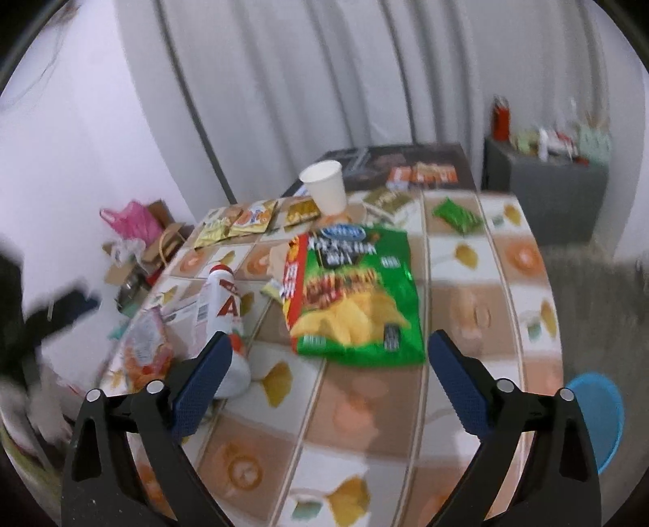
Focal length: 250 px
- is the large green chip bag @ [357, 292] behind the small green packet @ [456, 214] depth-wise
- nope
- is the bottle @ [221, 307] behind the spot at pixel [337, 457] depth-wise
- yep
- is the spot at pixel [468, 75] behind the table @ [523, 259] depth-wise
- yep
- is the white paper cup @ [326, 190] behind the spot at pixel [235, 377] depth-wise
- yep
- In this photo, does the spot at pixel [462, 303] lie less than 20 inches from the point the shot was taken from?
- yep
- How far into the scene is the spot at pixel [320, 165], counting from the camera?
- about 16.5 inches
